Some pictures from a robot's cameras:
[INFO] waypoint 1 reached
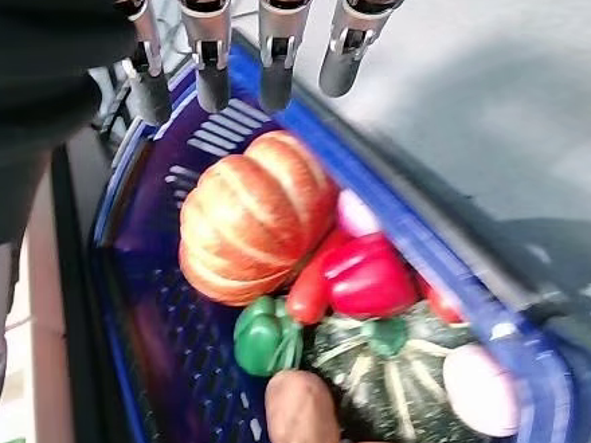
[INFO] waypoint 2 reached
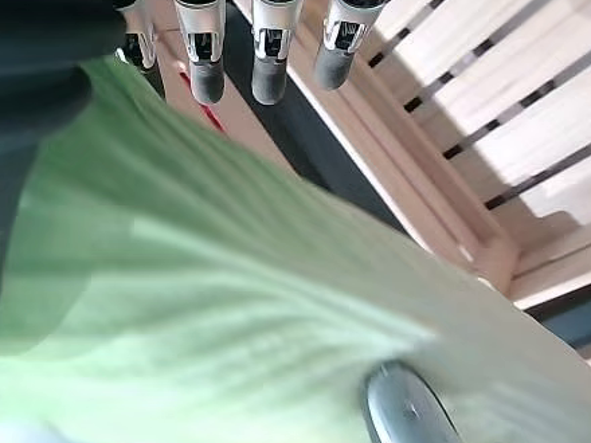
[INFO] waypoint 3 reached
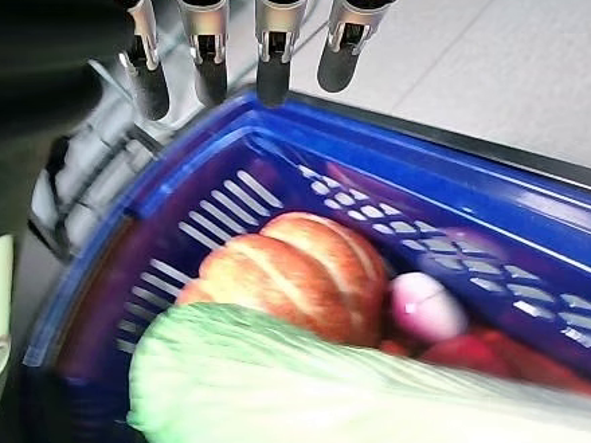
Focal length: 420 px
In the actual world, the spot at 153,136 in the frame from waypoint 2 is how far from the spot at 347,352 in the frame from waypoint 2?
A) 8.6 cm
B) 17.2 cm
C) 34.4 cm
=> A) 8.6 cm
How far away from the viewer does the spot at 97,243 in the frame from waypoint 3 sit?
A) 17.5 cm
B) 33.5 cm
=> B) 33.5 cm
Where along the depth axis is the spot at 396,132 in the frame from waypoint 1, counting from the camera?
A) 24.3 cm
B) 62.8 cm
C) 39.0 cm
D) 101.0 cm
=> B) 62.8 cm
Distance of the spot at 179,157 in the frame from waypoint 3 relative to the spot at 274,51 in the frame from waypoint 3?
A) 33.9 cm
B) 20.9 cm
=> B) 20.9 cm
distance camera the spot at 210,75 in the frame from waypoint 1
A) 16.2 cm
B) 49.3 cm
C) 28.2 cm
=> A) 16.2 cm
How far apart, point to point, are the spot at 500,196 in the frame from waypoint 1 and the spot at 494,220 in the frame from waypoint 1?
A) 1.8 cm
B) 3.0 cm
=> B) 3.0 cm
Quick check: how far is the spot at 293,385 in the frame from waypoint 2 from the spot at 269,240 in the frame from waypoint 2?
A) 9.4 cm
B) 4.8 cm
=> B) 4.8 cm
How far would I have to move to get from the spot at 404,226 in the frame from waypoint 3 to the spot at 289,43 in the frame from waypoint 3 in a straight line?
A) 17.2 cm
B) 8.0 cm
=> A) 17.2 cm
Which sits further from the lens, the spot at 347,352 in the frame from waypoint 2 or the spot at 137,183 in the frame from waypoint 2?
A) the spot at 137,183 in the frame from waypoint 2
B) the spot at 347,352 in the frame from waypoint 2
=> B) the spot at 347,352 in the frame from waypoint 2
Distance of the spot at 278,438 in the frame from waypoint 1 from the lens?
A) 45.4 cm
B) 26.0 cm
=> A) 45.4 cm
